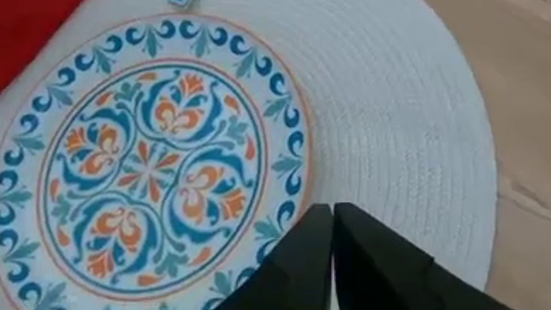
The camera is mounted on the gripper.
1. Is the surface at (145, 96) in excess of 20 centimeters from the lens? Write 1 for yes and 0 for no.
1
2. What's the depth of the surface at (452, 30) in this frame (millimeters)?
269
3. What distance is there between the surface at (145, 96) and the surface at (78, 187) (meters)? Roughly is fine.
0.07
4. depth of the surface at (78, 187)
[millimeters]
289
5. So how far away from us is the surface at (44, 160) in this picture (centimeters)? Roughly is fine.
30
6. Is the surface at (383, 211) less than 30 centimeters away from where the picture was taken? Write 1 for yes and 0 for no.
1
